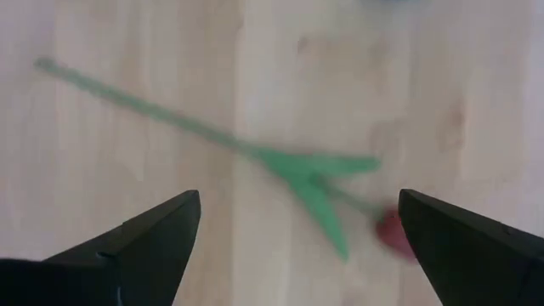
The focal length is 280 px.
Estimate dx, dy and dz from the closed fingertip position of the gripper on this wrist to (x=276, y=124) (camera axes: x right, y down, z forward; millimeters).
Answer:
(-8, -42, 109)

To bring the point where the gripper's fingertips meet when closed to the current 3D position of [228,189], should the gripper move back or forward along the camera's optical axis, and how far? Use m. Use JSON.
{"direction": "forward", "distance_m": 0.111}

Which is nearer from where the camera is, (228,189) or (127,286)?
(127,286)

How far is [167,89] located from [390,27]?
0.183 meters

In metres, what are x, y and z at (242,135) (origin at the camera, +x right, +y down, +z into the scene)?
(-0.024, -0.015, 0.218)

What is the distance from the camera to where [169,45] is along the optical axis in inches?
8.30

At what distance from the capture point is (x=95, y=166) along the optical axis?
214 millimetres

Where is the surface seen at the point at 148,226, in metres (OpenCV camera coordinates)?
(-0.033, 0.019, 0.072)

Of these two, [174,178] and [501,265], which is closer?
[501,265]

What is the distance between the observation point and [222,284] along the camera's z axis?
225 millimetres

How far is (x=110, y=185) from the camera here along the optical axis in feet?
0.708

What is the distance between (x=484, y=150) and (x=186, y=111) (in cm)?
24.7

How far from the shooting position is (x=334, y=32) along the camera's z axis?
216 millimetres

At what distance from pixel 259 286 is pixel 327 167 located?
0.113m

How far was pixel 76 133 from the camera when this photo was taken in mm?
212

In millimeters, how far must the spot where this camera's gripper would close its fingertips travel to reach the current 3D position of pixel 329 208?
122

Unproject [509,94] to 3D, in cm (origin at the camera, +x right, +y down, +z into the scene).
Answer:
(19.6, -4.9, 22.5)

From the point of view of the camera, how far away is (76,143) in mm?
212

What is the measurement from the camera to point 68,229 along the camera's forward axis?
0.709 ft

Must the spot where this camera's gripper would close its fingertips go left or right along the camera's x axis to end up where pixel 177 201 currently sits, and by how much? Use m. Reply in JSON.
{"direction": "left", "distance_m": 0.043}

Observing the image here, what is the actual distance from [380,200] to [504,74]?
5.73 inches

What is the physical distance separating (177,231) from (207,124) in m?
0.138

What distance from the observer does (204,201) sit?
0.722 feet

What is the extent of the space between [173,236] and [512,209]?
27.8 cm

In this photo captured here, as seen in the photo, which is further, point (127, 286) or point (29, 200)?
point (29, 200)
